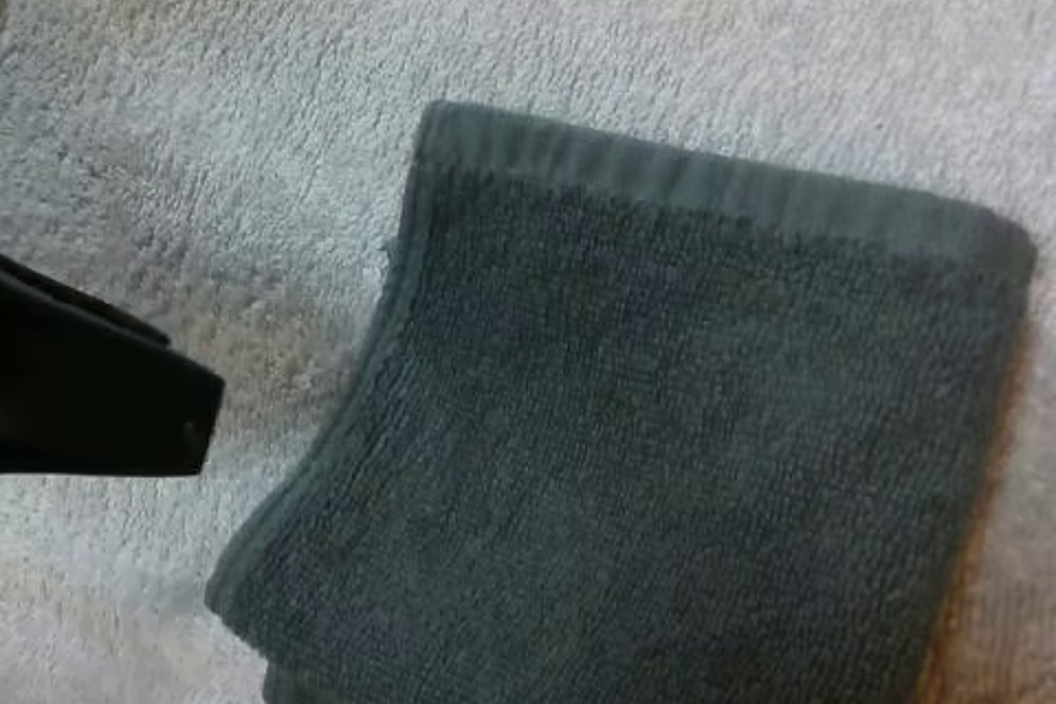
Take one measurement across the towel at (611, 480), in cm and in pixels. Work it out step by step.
Physical size ≈ 14.3 cm
Edges: (346, 397), (946, 587)
Size in pixels = √((946 − 346)² + (587 − 397)²) = 629 px
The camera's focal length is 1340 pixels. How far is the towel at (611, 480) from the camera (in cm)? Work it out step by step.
Distance from the camera = focal length × physical size / size in pixels = 1340 × 14.3 / 629 = 30.5 cm
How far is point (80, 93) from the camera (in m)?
0.41
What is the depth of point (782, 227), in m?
0.29
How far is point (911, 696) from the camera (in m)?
0.28
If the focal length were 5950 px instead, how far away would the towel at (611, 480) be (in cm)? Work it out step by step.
Distance from the camera = focal length × physical size / size in pixels = 5950 × 14.3 / 629 = 135.3 cm
